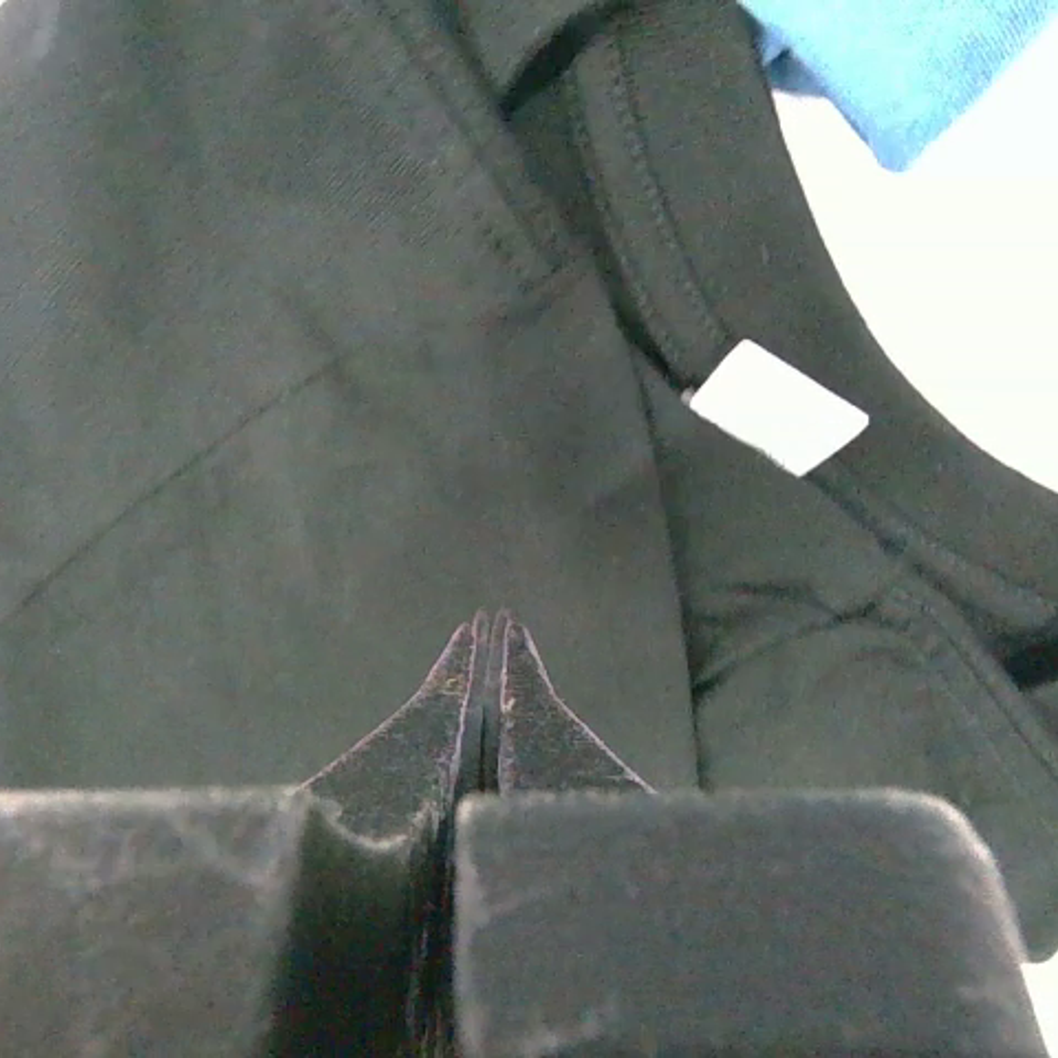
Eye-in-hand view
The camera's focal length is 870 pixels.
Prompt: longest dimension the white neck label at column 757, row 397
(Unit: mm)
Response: 25

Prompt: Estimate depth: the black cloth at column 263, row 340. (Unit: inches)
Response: 6.5

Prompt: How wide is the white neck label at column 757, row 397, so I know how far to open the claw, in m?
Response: 0.015

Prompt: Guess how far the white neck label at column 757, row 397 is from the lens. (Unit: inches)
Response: 5.7

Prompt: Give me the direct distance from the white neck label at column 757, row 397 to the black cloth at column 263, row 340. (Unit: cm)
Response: 9.3

